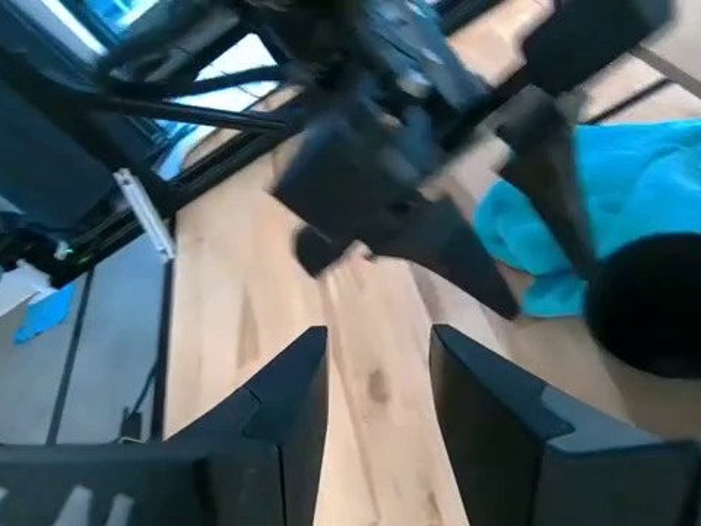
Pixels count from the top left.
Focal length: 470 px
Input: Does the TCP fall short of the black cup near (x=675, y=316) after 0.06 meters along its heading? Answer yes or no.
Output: Yes.
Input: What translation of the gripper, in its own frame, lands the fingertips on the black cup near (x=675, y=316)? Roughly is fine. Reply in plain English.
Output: The gripper should go 0.18 meters right, 0.06 meters down and 0.14 meters forward.
